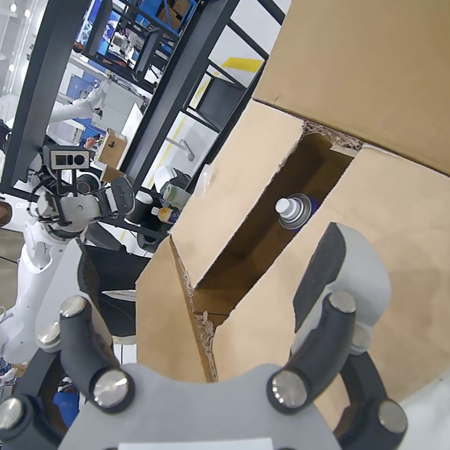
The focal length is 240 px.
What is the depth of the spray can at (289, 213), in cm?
27.1
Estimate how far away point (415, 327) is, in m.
0.113
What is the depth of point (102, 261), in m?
0.861
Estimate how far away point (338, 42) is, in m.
0.189
